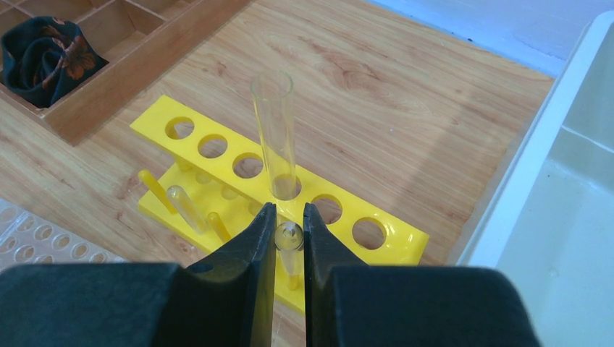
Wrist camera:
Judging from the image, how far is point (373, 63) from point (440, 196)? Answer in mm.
196 mm
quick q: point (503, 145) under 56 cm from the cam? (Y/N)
Y
